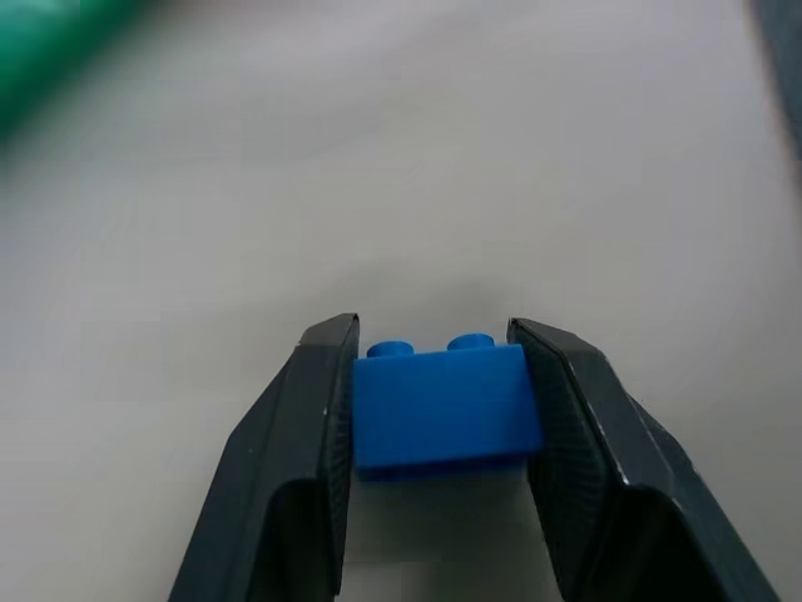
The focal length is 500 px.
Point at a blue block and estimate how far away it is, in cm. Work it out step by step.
Position in the image: (432, 413)
Endpoints: (353, 413), (534, 397)
Span in pixels = √((534 − 353)² + (413 − 397)²) = 182 px
Real span ≈ 3.2 cm
Distance = focal length × real span ÷ span in pixels = 500 × 3.2 ÷ 182 = 8.8 cm
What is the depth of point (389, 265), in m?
0.123
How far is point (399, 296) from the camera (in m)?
0.118
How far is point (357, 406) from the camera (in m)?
0.083
